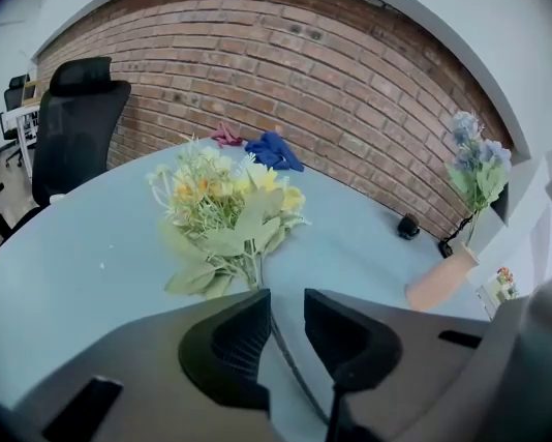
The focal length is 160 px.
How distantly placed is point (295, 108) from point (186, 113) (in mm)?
446

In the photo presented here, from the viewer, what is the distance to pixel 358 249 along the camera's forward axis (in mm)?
263

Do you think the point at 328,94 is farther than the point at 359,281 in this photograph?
Yes

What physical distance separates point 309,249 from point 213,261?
0.472 feet

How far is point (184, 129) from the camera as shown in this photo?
1.845ft

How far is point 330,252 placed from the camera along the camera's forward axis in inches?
9.24

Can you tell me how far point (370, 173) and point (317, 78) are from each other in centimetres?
39.1

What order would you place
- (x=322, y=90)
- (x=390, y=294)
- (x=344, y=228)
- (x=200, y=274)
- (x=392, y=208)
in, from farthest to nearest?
1. (x=392, y=208)
2. (x=322, y=90)
3. (x=344, y=228)
4. (x=390, y=294)
5. (x=200, y=274)

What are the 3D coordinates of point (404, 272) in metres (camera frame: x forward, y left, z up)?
(0.260, -0.269, -0.113)

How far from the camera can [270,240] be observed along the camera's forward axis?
16.3cm

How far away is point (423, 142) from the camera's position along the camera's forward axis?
0.400m

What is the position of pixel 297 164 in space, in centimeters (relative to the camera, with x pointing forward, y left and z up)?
(47.0, -6.6, 18.0)

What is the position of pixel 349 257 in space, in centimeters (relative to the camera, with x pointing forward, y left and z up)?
(24.0, -12.2, -6.2)

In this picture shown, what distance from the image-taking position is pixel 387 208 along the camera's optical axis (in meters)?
0.556

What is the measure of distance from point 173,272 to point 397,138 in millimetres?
701

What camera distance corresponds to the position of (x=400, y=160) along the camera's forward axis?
1.524 ft

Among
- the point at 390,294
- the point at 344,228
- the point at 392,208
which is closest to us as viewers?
the point at 390,294

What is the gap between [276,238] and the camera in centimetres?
16.4

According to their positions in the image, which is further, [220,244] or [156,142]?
[156,142]

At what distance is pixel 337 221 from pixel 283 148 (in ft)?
0.913

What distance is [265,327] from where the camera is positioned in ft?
0.316

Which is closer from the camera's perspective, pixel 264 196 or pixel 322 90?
pixel 264 196
